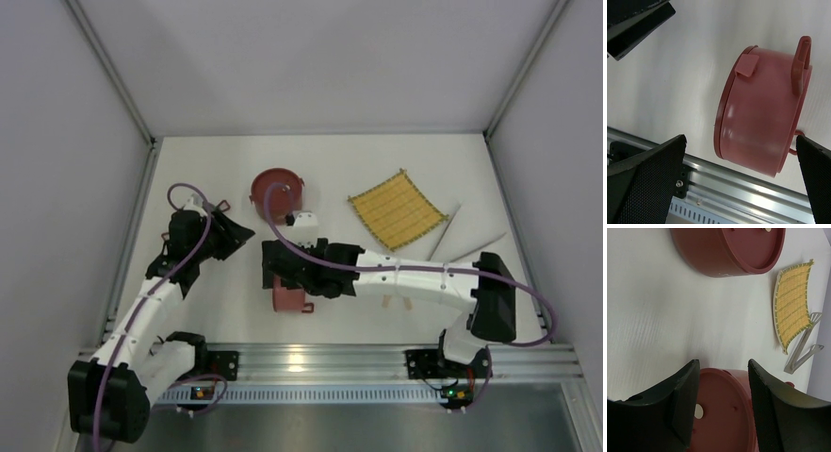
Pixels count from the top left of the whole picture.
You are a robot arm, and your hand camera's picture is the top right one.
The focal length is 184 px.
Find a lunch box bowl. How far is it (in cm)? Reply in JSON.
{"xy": [758, 117], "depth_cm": 16.1}
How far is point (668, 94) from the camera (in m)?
0.352
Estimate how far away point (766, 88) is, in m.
0.159
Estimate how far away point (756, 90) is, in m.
0.161
